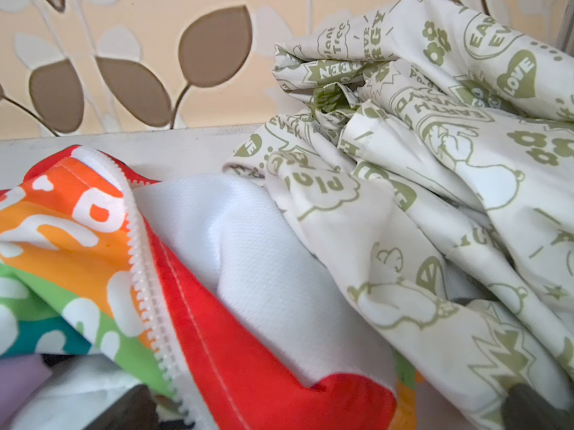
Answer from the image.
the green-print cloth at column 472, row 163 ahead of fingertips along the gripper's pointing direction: 0.083 m
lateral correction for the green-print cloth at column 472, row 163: Right
